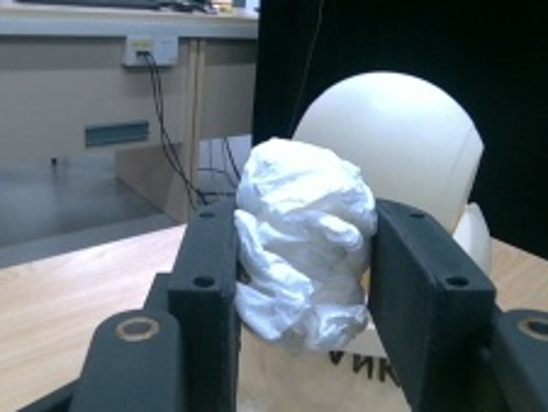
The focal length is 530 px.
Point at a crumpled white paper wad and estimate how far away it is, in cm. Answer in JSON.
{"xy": [300, 240], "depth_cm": 9.6}
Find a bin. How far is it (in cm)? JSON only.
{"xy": [393, 137], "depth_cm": 23.8}
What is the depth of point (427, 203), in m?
0.236
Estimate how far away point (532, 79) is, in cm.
102.4
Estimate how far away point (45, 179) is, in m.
2.194
